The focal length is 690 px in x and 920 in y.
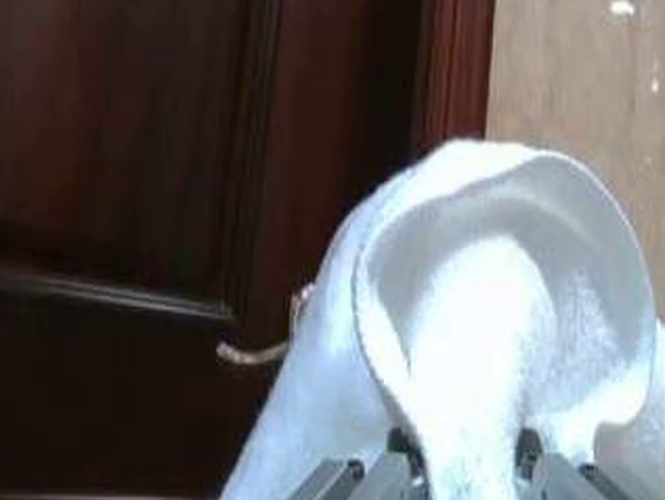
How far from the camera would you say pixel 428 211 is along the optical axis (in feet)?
0.648

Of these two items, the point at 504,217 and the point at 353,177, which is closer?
the point at 504,217

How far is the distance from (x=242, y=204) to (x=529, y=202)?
19.19 inches

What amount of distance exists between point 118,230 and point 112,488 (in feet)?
0.545

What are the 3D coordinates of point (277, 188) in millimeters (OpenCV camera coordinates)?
(-52, -46, 680)

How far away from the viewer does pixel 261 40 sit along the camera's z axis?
680 mm

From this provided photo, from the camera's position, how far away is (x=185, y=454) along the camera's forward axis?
64.0 cm

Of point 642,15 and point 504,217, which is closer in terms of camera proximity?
point 504,217

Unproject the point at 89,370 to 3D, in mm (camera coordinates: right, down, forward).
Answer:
(-204, 76, 617)

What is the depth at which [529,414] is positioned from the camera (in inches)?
7.30

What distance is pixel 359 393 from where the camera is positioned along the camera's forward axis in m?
0.185

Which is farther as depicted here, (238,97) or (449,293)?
(238,97)

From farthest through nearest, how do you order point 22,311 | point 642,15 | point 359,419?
point 642,15 > point 22,311 > point 359,419

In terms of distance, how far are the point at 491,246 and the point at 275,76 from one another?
1.669 ft

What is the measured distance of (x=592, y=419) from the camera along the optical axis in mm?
183

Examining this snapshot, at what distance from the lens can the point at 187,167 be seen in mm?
652

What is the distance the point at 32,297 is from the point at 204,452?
0.175 m

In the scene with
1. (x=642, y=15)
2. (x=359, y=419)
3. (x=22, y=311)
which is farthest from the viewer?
(x=642, y=15)

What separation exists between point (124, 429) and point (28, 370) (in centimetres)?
8.5

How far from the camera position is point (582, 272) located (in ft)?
0.656

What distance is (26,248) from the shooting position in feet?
1.987

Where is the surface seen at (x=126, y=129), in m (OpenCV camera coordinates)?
(-0.180, -0.081, 0.635)

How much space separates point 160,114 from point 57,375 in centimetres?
18.9
